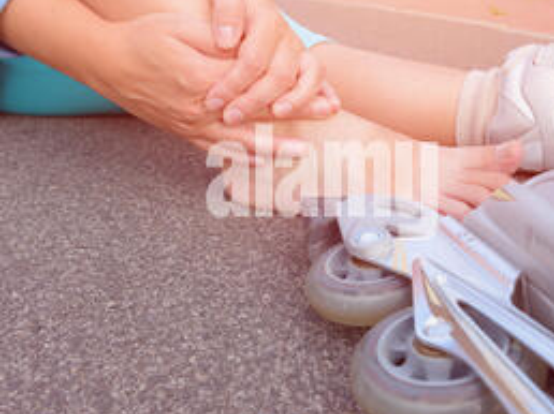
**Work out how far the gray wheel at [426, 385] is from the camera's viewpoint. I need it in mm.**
413 millimetres

